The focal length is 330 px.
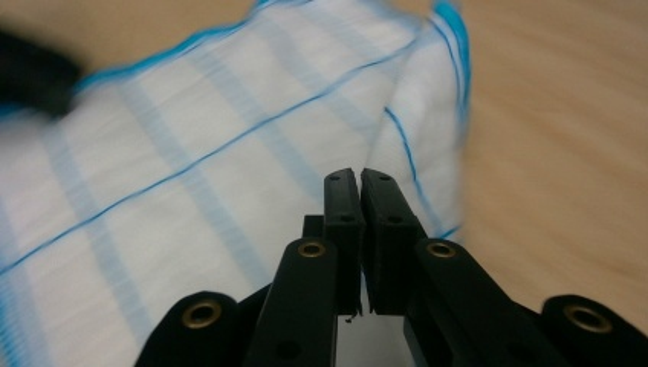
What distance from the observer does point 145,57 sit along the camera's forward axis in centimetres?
21.5

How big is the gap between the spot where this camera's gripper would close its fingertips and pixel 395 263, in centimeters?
3.9

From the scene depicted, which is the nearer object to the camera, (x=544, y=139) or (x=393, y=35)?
(x=544, y=139)

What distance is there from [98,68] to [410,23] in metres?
0.210

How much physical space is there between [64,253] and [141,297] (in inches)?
2.38

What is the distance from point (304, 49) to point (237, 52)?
0.145 feet

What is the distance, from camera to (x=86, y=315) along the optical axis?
0.111 metres

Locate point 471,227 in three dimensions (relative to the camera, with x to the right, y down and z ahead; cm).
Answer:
(6.8, 2.0, 15.2)

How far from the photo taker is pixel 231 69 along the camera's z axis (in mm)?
209

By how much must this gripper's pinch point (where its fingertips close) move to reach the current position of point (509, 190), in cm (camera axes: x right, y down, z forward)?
(8.3, -0.3, 5.0)

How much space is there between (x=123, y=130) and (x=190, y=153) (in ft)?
0.143

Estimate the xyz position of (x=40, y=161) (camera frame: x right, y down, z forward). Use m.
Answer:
(-0.146, -0.011, 0.170)

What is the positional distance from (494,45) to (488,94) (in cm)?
5.1

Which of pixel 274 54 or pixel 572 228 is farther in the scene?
pixel 274 54

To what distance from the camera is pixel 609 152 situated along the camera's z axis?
0.176 meters

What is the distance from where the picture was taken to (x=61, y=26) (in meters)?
0.232

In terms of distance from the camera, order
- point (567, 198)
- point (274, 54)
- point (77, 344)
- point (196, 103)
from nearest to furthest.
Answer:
1. point (77, 344)
2. point (567, 198)
3. point (196, 103)
4. point (274, 54)

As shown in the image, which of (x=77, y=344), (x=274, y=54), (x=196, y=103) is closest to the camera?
(x=77, y=344)

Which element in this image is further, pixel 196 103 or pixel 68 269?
pixel 196 103

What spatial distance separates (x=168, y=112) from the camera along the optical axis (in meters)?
0.189

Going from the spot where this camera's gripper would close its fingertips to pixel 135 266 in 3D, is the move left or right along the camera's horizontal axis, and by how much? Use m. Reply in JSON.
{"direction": "left", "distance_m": 0.081}

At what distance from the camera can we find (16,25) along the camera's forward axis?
9.16 inches

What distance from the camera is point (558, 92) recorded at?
0.657ft

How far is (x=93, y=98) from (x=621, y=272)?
0.926 feet

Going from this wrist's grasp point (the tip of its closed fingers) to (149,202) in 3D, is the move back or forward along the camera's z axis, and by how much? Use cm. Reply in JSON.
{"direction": "forward", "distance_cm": 4.0}

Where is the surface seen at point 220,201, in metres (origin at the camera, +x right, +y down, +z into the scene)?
(-0.044, 0.008, 0.143)

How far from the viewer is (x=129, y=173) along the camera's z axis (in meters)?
0.167
